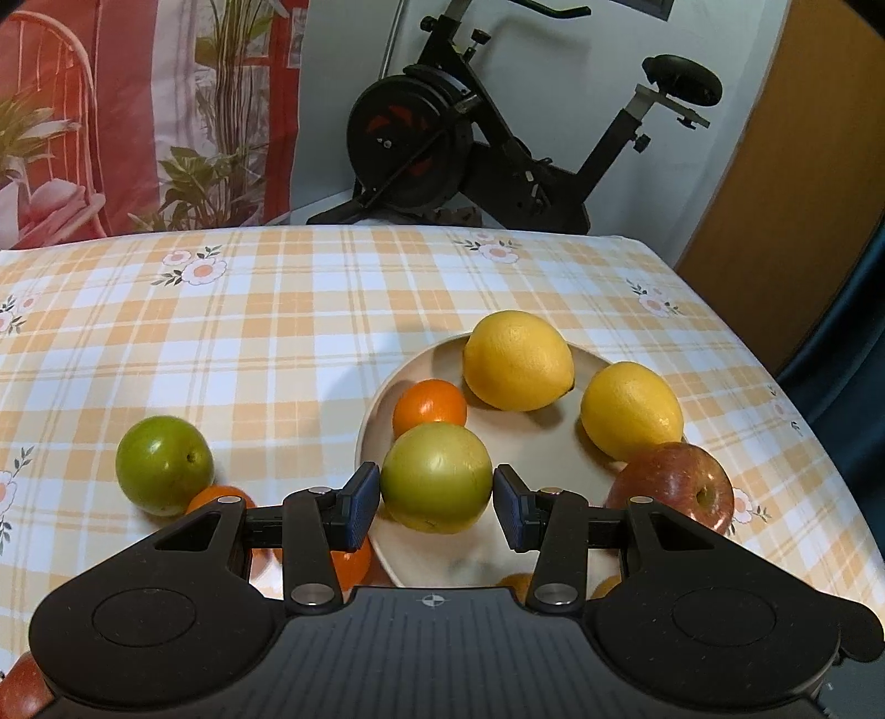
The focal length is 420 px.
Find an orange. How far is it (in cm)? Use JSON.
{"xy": [431, 400], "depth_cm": 18.9}
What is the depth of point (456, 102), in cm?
96.4
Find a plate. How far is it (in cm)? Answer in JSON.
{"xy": [545, 445], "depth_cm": 22.6}
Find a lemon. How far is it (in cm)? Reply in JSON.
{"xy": [518, 360], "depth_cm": 20.5}
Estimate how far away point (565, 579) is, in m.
0.064
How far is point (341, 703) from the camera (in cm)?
3.7
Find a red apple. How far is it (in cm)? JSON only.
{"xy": [674, 473], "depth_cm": 15.6}
